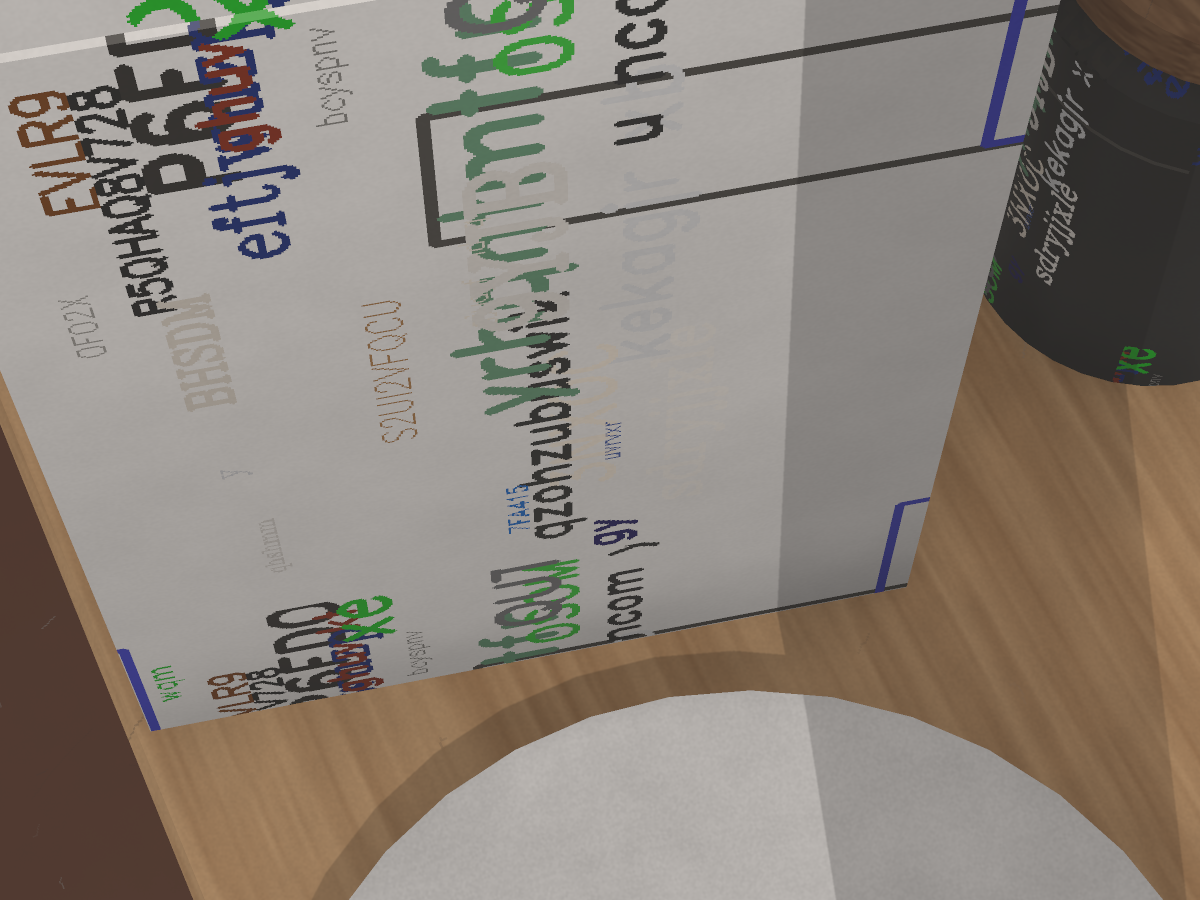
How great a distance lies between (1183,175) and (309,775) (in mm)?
199

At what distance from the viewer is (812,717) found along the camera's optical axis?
20.13 inches

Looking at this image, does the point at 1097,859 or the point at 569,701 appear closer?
the point at 1097,859

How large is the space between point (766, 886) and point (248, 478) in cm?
13.5

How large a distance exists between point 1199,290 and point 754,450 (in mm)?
106

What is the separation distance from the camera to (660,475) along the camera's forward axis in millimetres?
473

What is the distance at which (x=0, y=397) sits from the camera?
22.13 inches

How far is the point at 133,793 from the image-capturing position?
1.183 m

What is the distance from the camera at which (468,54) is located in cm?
34.8

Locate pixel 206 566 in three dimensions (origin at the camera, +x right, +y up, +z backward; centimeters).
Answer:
(-6.7, -2.0, -46.8)

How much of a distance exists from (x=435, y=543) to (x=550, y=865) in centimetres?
6.9

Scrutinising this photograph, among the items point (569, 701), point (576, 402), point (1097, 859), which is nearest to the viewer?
point (576, 402)

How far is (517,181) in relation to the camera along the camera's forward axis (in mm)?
378

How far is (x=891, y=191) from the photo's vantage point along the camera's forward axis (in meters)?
0.402

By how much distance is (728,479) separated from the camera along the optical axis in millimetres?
480

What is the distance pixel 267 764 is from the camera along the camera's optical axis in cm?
52.7

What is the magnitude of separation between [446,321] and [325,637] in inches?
4.50

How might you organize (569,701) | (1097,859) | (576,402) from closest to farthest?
1. (576,402)
2. (1097,859)
3. (569,701)

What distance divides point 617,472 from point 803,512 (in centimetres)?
4.7

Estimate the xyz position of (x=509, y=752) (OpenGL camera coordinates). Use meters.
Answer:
(-0.017, -0.058, -0.529)

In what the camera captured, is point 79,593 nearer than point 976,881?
No

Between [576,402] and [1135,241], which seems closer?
[576,402]

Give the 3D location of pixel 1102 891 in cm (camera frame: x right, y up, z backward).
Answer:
(9.1, -8.0, -49.8)
